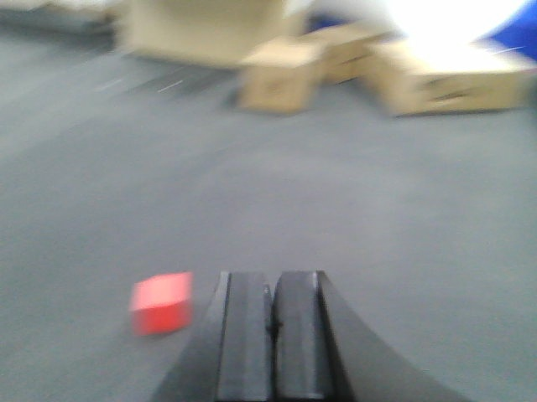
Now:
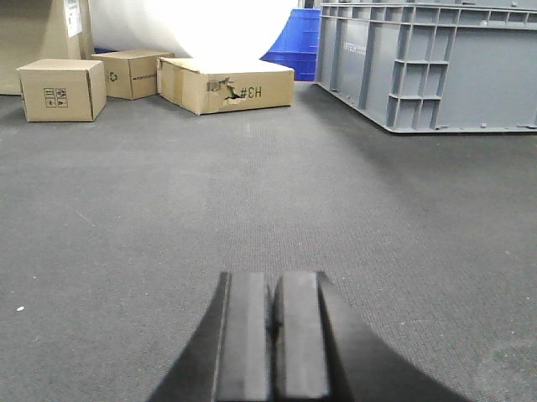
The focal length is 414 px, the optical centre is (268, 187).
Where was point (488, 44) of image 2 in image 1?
out of view
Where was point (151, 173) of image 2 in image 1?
[348, 195]
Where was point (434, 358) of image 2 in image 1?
out of view
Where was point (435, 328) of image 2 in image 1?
out of view
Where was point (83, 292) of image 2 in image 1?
hidden
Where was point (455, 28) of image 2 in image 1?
out of view
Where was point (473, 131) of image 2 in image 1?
out of view
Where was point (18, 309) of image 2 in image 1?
hidden
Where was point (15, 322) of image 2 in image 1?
hidden
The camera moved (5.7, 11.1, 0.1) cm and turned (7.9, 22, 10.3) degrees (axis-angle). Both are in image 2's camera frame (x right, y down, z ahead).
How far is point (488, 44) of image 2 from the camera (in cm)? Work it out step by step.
In image 1: out of view, so can't triangulate
Depth by eye ~ 71.7 cm
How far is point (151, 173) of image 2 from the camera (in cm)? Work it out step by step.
In image 1: (348, 195)
Lens distortion: small
Without the rotation = (348, 195) rotated by (-7.9, -22, -10.3) degrees = (193, 253)
Disparity in y = 253 - 173 = 80 px
Pixels from centre = 253 - 187 = 66 px
Depth = (focal length * move down - pixels from centre * move ahead) / disparity = (414 * 11.1 - 66 * 0.1) / 80 = (4595.4 - 6.6) / 80 = 4588.8 / 80 = 57.4 cm
